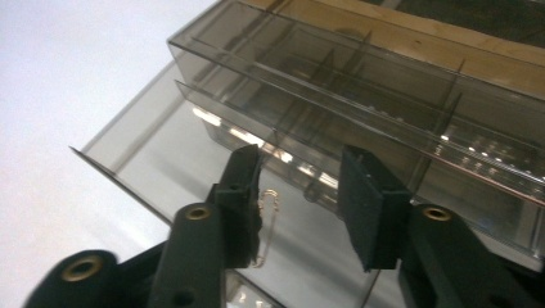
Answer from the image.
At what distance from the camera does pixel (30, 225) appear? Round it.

Close to 0.22 metres.

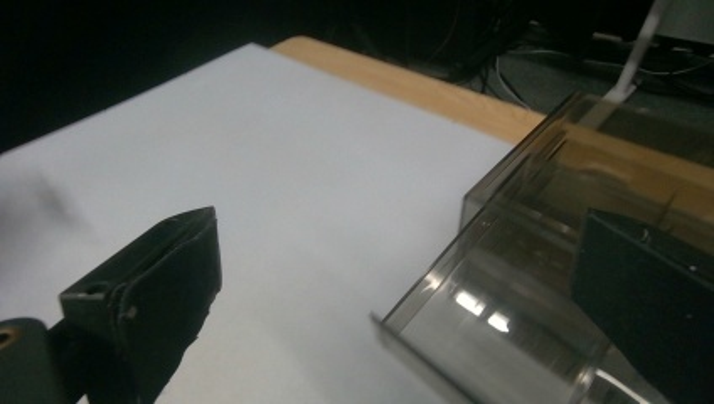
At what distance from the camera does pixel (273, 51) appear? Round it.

Close to 0.62 metres.

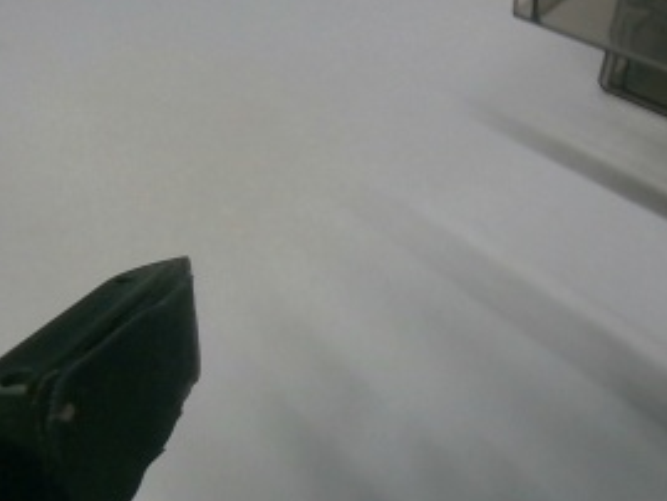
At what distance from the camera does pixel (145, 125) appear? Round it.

Close to 0.25 metres.

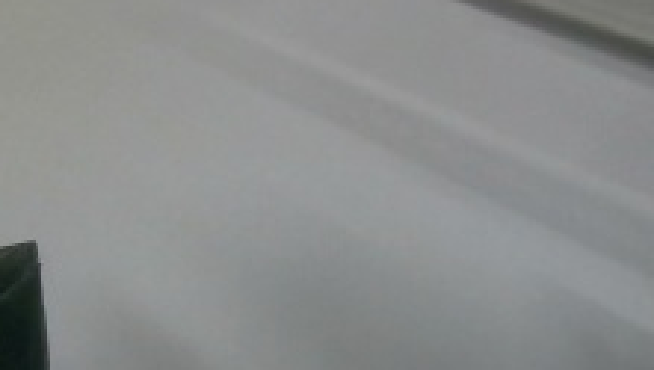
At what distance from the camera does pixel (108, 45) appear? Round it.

Close to 0.20 metres.

